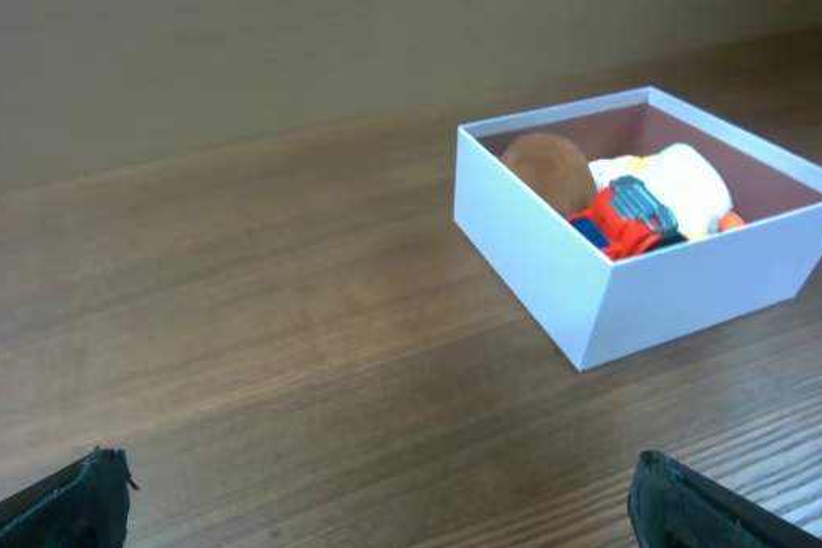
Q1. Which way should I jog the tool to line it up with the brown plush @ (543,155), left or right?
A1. right

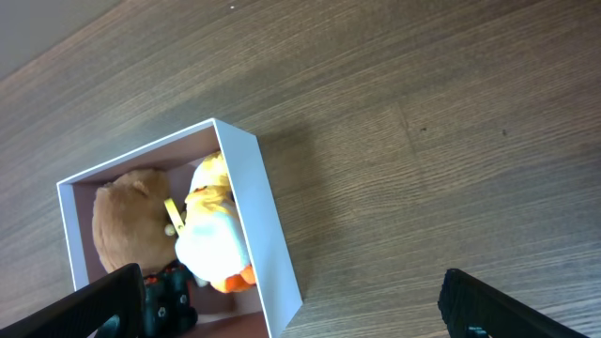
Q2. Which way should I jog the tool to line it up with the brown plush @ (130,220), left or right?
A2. left

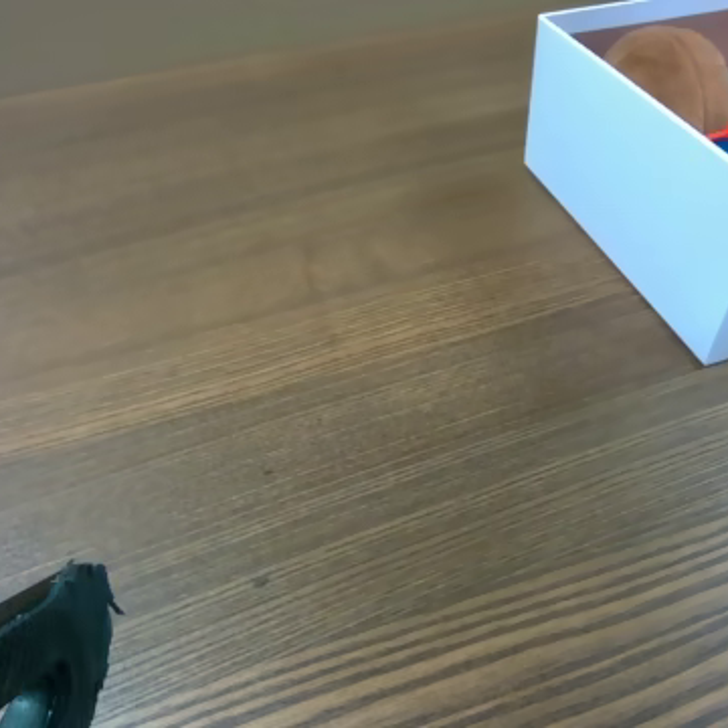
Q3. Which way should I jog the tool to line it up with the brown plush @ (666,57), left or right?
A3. right

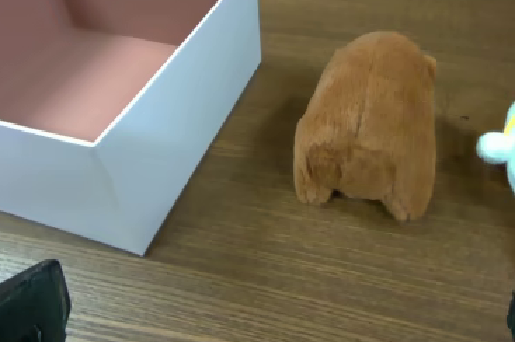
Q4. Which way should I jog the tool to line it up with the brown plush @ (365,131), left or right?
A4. right

